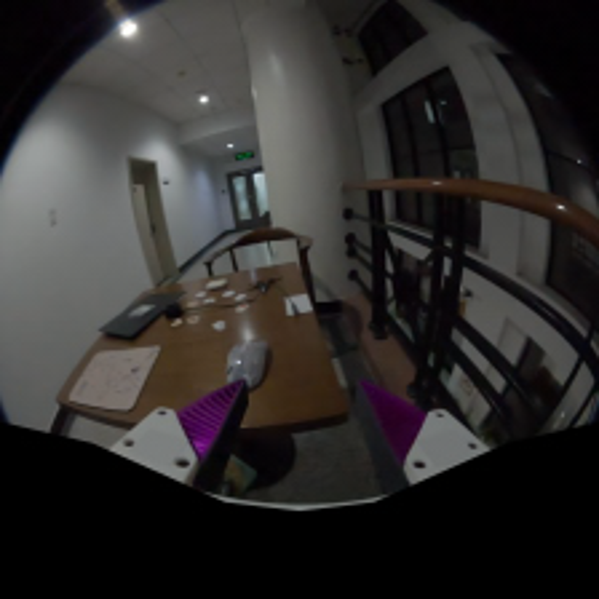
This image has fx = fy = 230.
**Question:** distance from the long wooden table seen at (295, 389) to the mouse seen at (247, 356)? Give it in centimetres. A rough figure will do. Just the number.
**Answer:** 10

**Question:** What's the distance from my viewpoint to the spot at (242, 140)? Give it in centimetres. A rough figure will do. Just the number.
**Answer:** 460

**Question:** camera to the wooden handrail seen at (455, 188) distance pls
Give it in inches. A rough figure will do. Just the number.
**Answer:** 16

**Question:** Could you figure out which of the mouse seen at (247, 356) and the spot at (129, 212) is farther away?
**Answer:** spot at (129, 212)

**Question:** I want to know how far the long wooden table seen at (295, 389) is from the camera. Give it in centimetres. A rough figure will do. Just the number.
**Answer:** 34

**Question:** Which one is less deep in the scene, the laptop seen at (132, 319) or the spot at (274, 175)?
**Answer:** laptop seen at (132, 319)

